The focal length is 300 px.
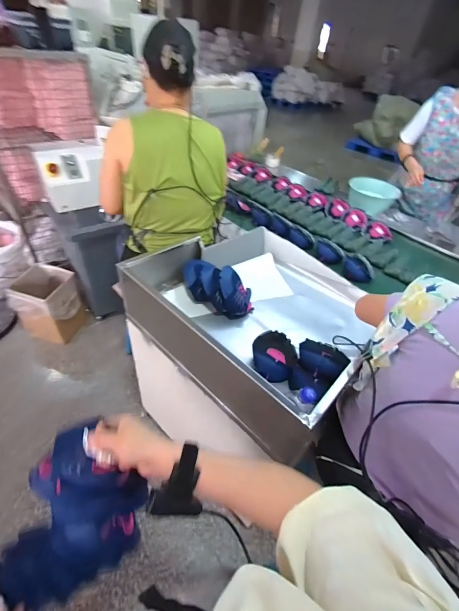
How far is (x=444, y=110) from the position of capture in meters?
1.543

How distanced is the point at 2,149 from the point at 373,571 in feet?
7.396

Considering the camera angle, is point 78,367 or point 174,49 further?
point 78,367

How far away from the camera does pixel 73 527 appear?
1.492ft

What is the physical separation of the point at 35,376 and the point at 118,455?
61.45 inches

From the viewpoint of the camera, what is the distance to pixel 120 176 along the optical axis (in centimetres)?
101.9

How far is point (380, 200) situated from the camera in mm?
1846

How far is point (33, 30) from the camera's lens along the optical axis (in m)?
1.452

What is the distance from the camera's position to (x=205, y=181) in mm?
1095

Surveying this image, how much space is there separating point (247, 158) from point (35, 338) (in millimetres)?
2060

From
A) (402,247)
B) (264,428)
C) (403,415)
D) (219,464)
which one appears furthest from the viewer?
(402,247)

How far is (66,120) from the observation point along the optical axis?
1771 millimetres

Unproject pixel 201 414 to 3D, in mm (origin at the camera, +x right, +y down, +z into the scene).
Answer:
(-109, 431, 1170)

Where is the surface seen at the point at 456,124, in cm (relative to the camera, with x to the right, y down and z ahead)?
(118.7, -94.9, 155.4)

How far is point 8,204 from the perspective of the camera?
5.878 feet

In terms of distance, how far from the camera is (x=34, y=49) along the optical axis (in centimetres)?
151.0

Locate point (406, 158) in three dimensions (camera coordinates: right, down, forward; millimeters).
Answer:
(1021, -846, 1707)

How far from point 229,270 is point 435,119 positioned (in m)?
1.513

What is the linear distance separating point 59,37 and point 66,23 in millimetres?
73

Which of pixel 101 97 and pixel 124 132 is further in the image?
pixel 101 97

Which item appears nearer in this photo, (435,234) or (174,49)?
(174,49)

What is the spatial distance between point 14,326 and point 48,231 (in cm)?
66.3

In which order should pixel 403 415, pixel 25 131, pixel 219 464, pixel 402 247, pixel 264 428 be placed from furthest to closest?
pixel 25 131
pixel 402 247
pixel 264 428
pixel 219 464
pixel 403 415
